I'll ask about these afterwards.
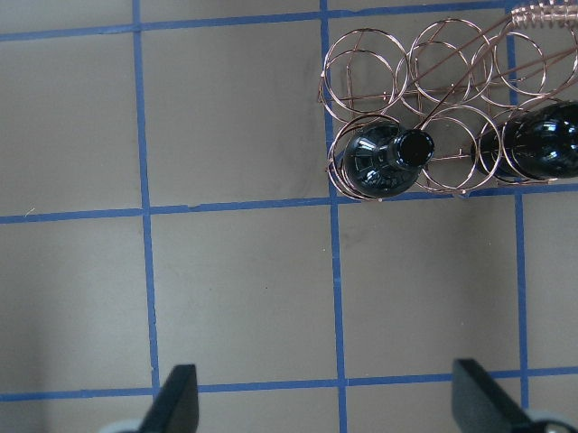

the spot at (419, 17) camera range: 53.8 cm.
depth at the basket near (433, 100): 50.9 cm.
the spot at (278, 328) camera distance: 54.9 cm.
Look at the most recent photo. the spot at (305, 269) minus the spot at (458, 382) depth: 40.6 cm.
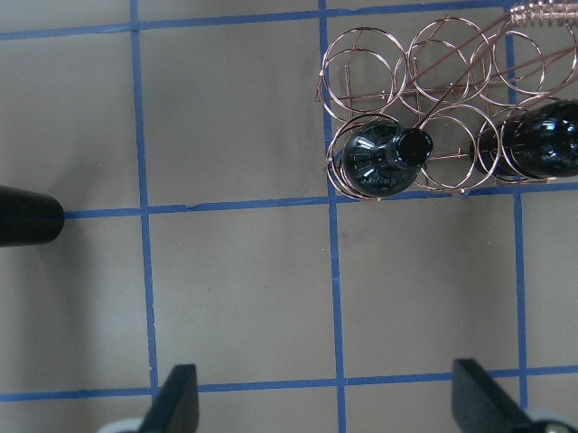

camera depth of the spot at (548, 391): 54.6 cm.
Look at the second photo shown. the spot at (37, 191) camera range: 54.6 cm.
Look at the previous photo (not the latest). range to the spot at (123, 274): 55.0 cm.
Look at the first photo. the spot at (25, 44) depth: 54.3 cm.
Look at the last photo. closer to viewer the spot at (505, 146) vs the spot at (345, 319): The spot at (505, 146).
